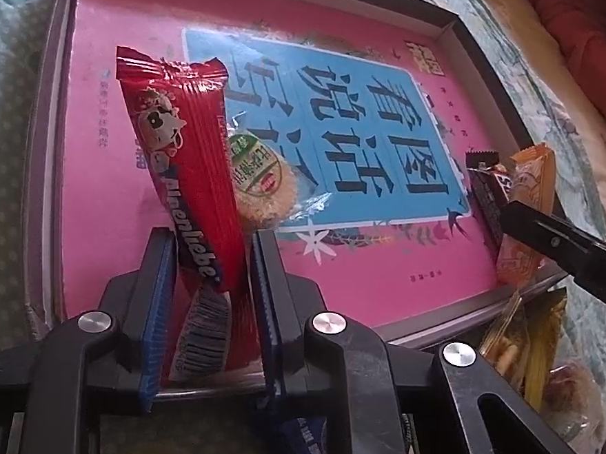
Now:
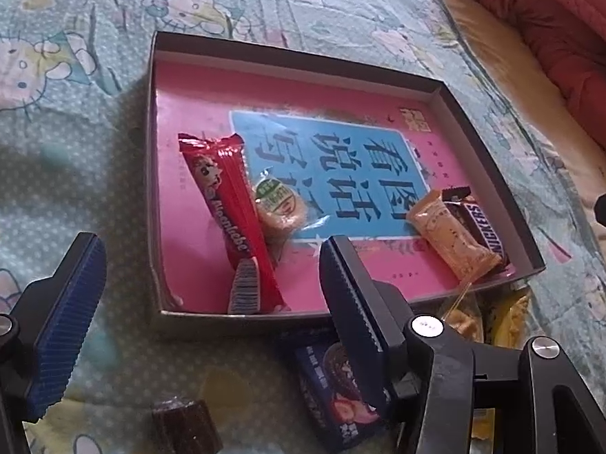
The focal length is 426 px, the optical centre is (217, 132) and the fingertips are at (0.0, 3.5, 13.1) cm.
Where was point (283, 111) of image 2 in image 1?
[259, 33]
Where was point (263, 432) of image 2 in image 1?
out of view
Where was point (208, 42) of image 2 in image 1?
out of view
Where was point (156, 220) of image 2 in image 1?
[56, 200]
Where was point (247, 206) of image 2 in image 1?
[222, 183]
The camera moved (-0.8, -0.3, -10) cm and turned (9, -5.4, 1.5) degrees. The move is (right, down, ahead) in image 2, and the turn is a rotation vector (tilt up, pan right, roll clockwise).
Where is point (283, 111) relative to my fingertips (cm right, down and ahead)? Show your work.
In image 1: (259, 33)
Lens distortion: too large to triangulate
Depth ~ 34.3 cm
Right of the camera = (x - centre x) * depth / focal length = (283 - 217) * 34.3 / 426 = 5.3 cm
Down from the camera = (y - centre y) * depth / focal length = (111 - 132) * 34.3 / 426 = -1.7 cm
Offset = (right, down, depth) - fingertips = (5.3, -1.7, 34.3) - (0.0, 3.5, 13.1) = (5.3, -5.2, 21.2) cm
Between the fingers? no
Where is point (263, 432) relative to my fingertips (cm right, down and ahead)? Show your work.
In image 1: out of view, so can't triangulate
Depth ~ 17.4 cm
Right of the camera ~ 2.3 cm
Down from the camera ~ 15.0 cm
Offset = (right, down, depth) - fingertips = (2.3, 15.0, 17.4) - (0.0, 3.5, 13.1) = (2.3, 11.5, 4.3) cm
Between the fingers? no
